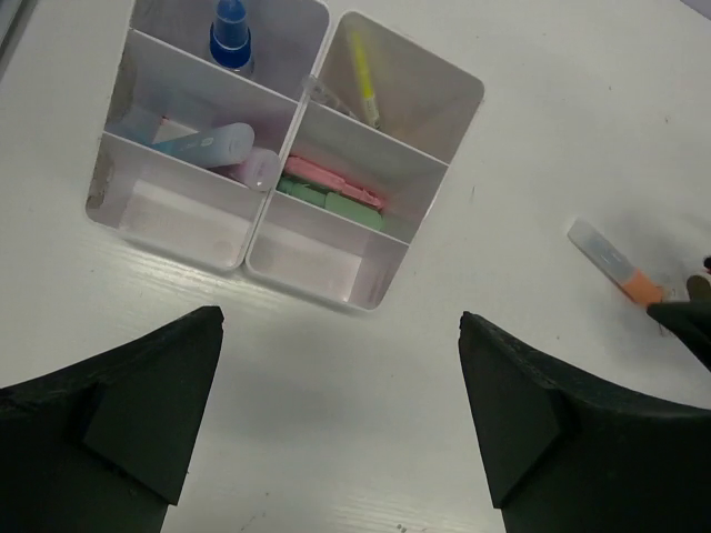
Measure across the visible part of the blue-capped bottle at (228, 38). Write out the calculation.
Real size ≈ 2.2 cm
Edge pixels: (210, 38), (250, 38)
Apparent size = 250 − 210 = 40 px
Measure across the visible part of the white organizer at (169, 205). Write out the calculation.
Real size ≈ 19.2 cm
Edge pixels: (115, 91), (439, 186)
Apparent size = √((439 − 115)² + (186 − 91)²) = 338 px
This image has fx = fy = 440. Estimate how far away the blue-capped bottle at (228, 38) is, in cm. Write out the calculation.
Distance = focal length × real size / apparent size = 440 × 2.2 / 40 = 24.2 cm
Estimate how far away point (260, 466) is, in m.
0.332
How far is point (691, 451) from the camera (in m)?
0.048
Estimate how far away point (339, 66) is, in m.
0.252
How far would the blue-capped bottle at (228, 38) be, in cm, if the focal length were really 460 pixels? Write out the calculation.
Distance = focal length × real size / apparent size = 460 × 2.2 / 40 = 25.3 cm
